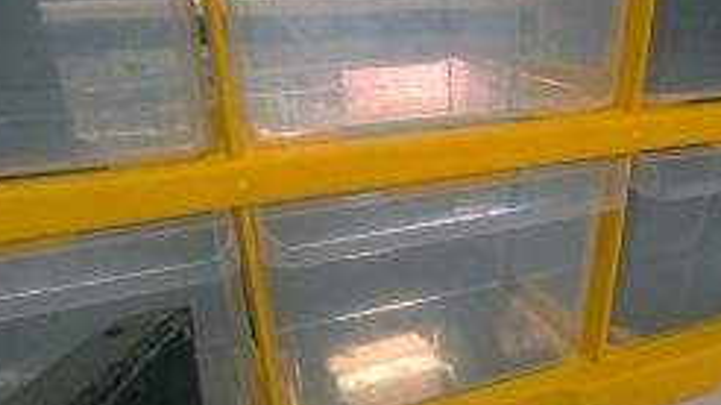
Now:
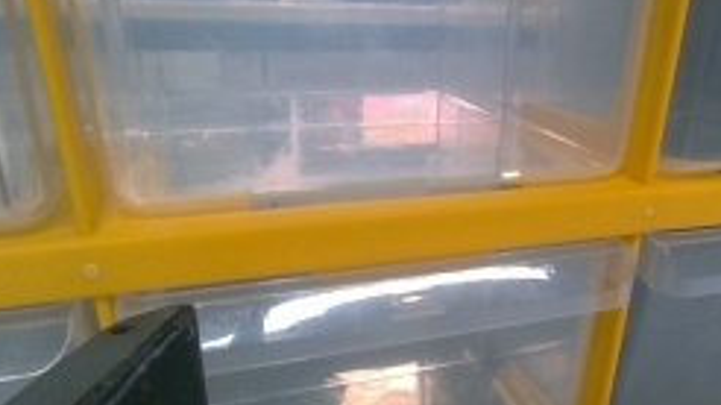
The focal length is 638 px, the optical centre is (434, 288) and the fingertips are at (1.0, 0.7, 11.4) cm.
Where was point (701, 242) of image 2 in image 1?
[679, 157]
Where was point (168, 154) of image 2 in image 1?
[284, 103]
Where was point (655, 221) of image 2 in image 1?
[641, 142]
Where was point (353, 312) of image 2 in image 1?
[417, 216]
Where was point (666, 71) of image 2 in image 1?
[644, 25]
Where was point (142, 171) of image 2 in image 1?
[268, 116]
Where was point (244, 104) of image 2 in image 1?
[321, 72]
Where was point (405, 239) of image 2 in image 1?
[453, 160]
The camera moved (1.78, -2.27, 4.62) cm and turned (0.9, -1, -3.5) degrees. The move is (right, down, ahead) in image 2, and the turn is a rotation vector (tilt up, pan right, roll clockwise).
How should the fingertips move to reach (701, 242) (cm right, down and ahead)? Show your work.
In image 1: (679, 157)
Lens distortion: small
Without the rotation = (679, 157) rotated by (-0.9, 1, 3.5) degrees = (698, 182)
Parallax in y = 182 - 242 = -60 px
Pixels from centre = 182 - 288 = -106 px
Depth = (focal length * move down - pixels from centre * move ahead) / parallax = (638 * (-2.27) - (-106) * 4.62) / (-60) = (-1448.26 - (-489.72)) / (-60) = -958.54 / (-60) = 16.0 cm
Right of the camera = (x - centre x) * depth / focal length = (701 - 434) * 16.0 / 638 = 6.7 cm
Down from the camera = (y - centre y) * depth / focal length = (242 - 288) * 16.0 / 638 = -1.2 cm
Offset = (right, down, depth) - fingertips = (6.7, -1.2, 16.0) - (1.0, 0.7, 11.4) = (5.7, -1.9, 4.6) cm
Would the fingertips close on that exact spot? no
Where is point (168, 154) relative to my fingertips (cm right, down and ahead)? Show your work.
In image 1: (284, 103)
Lens distortion: small
Without the rotation = (284, 103) rotated by (-0.9, 1, 3.5) degrees = (307, 106)
Parallax in x = 307 - 168 = 139 px
Pixels from centre = 307 - 434 = -127 px
Depth = (focal length * move right - pixels from centre * move ahead) / parallax = (638 * 1.78 - (-127) * 4.62) / 139 = (1135.64 - (-586.74)) / 139 = 1722.38 / 139 = 12.4 cm
Right of the camera = (x - centre x) * depth / focal length = (168 - 434) * 12.4 / 638 = -5.2 cm
Down from the camera = (y - centre y) * depth / focal length = (154 - 288) * 12.4 / 638 = -2.6 cm
Offset = (right, down, depth) - fingertips = (-5.2, -2.6, 12.4) - (1.0, 0.7, 11.4) = (-6.2, -3.3, 1.0) cm
Would the fingertips close on that exact spot? no
